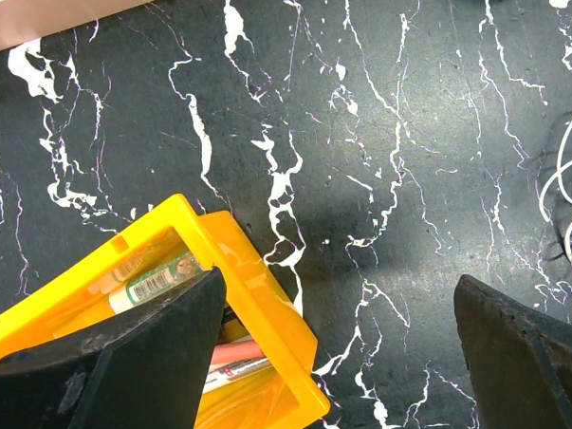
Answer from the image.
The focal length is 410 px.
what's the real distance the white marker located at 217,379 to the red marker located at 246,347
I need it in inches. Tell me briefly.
1.3 in
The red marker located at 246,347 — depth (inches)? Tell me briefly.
Approximately 9.3 in.
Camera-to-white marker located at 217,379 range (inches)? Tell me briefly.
Roughly 9.7 in from the viewpoint.
